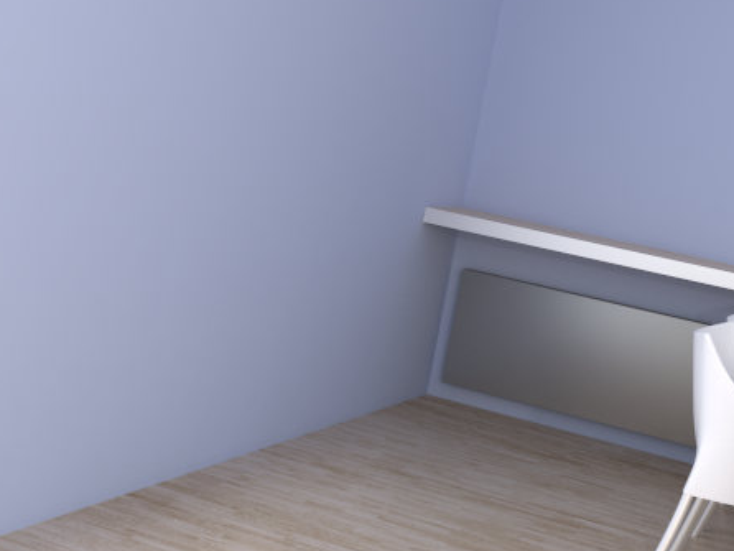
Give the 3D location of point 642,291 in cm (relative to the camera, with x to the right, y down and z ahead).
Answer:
(115, 7, 607)

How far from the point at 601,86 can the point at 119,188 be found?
2.87 meters

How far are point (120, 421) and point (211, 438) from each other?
58cm

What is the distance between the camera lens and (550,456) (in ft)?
18.6

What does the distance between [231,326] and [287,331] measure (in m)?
0.42

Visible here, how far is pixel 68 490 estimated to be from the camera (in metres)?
3.92

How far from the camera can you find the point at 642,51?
602cm

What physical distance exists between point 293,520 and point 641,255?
2.01 metres

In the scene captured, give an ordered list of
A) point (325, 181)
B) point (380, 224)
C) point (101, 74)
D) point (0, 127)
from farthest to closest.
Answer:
point (380, 224)
point (325, 181)
point (101, 74)
point (0, 127)

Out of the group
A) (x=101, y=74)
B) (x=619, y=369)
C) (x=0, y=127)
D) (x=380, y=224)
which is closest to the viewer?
(x=0, y=127)

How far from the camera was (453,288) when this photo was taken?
6391mm

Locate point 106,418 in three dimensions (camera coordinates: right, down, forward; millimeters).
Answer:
(-708, 388, 4014)

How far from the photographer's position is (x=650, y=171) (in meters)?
6.03

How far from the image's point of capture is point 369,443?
535 centimetres

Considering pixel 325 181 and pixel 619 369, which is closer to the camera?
pixel 325 181

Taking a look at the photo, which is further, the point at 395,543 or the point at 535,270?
the point at 535,270

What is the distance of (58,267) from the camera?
3642 mm

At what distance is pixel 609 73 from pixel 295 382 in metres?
2.01

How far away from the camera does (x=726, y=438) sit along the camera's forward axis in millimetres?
3802

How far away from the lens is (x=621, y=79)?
19.9ft

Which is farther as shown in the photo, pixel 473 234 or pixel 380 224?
pixel 473 234

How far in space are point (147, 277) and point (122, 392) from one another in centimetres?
32

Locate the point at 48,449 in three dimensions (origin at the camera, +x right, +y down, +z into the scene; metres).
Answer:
(-0.81, 0.45, 3.79)
